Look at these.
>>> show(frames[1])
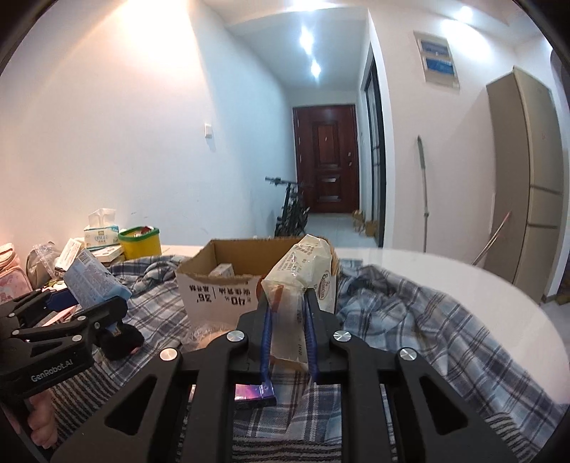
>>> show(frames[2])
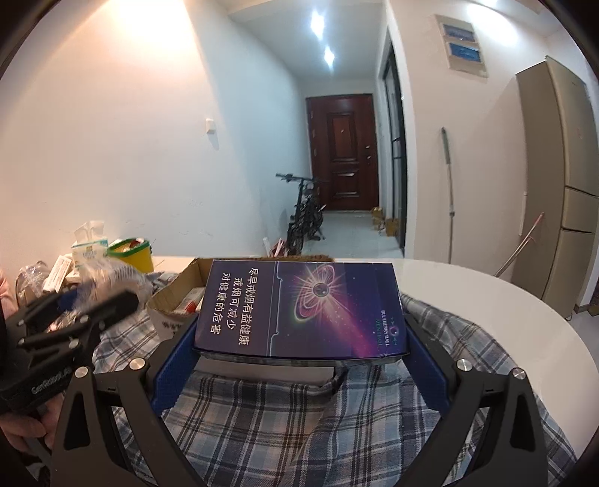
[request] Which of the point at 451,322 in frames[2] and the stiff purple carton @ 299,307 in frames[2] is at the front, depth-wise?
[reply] The stiff purple carton @ 299,307 in frames[2]
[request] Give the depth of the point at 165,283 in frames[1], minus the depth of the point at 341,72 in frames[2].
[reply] -95.1in
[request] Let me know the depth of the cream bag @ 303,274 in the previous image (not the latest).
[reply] 4.7in
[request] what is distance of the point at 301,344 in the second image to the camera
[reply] 3.5in
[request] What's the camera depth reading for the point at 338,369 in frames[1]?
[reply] 2.4in
